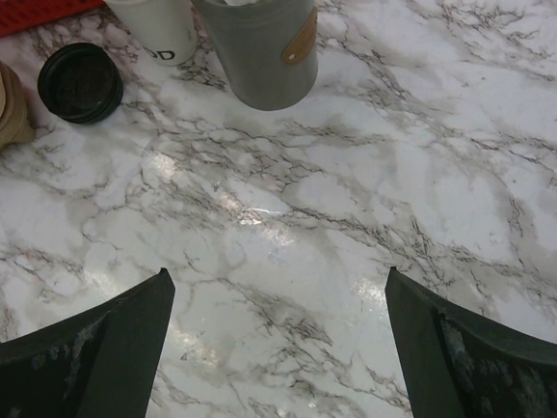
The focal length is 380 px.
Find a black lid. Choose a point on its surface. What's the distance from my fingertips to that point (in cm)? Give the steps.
Where the fingertips would meet: at (278, 283), depth: about 14.9 cm
Black lid: at (80, 81), depth: about 44.5 cm
Forward = object depth - fingertip depth = 44.5 - 14.9 = 29.6 cm
Right of the fingertips: about -24.7 cm
Down from the fingertips: about -20.0 cm
Straight-line distance = sqrt(forward^2 + right^2 + down^2) = sqrt(29.6^2 + (-24.7)^2 + (-20.0)^2) = 43.4 cm
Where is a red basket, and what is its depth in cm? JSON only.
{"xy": [5, 16], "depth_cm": 45.0}
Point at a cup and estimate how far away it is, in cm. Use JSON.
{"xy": [161, 24], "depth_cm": 37.2}
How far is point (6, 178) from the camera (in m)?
0.451
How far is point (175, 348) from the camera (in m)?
0.397
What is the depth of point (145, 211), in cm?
42.6
